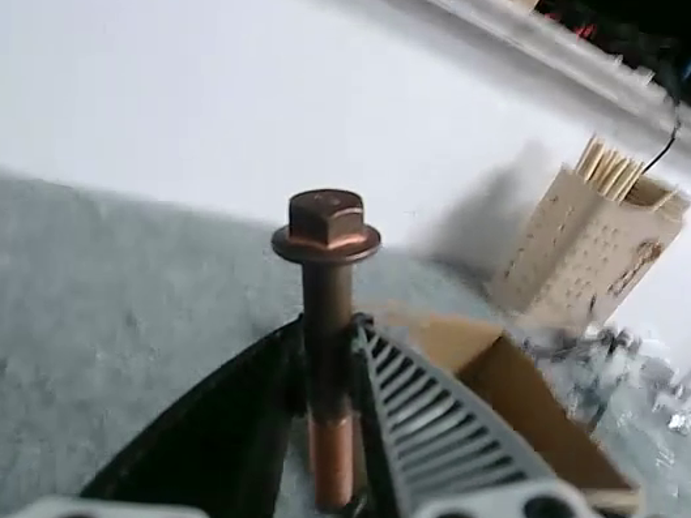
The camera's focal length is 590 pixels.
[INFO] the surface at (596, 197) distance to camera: 52.3cm.
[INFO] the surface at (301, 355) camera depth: 12.2cm.
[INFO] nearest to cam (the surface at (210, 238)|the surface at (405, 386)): The surface at (405, 386).
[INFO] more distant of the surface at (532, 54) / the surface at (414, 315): The surface at (532, 54).
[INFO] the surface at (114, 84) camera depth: 40.6cm.
